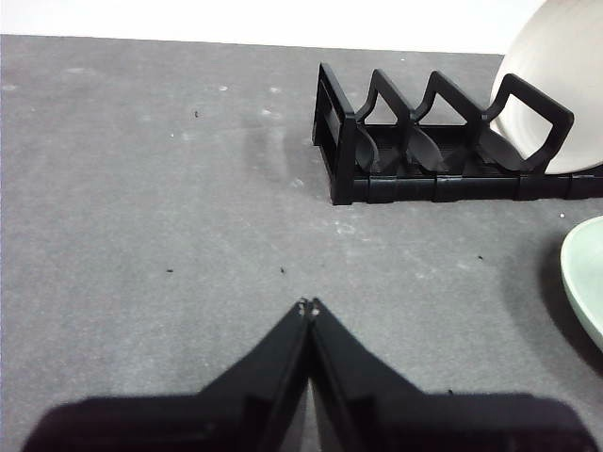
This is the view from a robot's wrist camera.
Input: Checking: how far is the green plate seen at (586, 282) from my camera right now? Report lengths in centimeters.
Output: 28.9 cm
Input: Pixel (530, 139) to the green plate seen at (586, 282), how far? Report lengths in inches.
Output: 7.3 in
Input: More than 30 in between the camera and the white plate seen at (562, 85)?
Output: No
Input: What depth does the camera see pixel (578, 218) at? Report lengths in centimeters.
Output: 36.4 cm
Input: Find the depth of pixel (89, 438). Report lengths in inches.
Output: 2.0 in
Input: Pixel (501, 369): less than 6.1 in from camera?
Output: No
